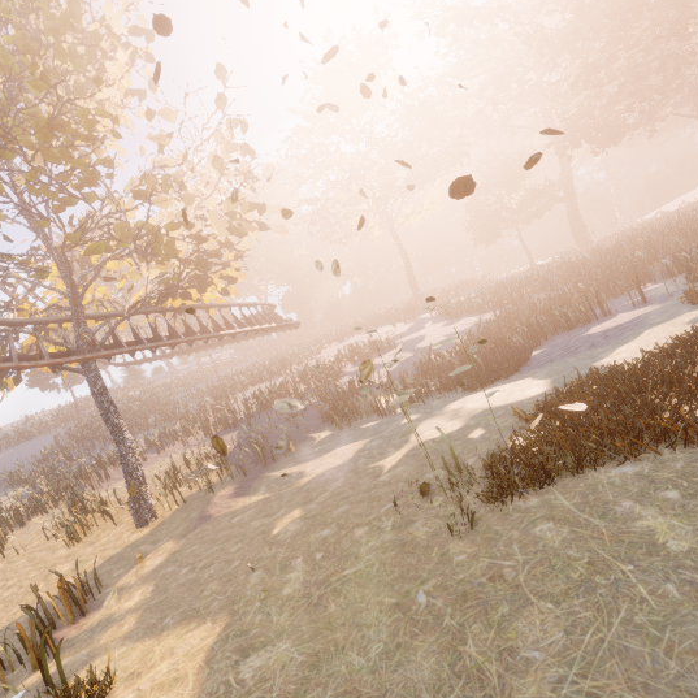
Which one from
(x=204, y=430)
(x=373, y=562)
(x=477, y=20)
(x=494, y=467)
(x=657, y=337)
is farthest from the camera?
(x=477, y=20)

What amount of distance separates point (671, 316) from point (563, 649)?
12417 millimetres

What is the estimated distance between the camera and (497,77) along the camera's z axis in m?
38.3

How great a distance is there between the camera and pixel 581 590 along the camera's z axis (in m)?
4.00

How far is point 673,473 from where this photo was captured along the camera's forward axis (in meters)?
5.02

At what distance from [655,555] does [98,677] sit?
7.65 m

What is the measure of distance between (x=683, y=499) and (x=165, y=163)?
16497mm

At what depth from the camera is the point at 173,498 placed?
52.5 feet

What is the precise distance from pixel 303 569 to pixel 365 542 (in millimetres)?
1134

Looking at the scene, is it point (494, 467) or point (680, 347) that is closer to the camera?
point (494, 467)

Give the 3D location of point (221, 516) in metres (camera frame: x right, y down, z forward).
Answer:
(-3.97, 5.21, 12.48)

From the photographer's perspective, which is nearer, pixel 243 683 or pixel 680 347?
pixel 243 683

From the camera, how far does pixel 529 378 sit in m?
12.7

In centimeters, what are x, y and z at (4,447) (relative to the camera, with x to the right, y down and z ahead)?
(-3837, 1104, 4402)

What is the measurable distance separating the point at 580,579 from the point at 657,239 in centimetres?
3287

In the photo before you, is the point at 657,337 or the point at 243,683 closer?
the point at 243,683

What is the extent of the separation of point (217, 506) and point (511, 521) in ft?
35.9

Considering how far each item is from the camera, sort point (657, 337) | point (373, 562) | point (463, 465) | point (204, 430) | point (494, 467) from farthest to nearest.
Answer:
point (204, 430) > point (657, 337) > point (463, 465) > point (494, 467) > point (373, 562)

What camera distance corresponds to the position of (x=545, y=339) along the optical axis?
18090 mm

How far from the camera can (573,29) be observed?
3465 centimetres

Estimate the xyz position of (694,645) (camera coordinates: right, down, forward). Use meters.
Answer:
(2.58, 2.23, 3.15)

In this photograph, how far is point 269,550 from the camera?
8089 mm

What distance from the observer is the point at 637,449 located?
5678 millimetres
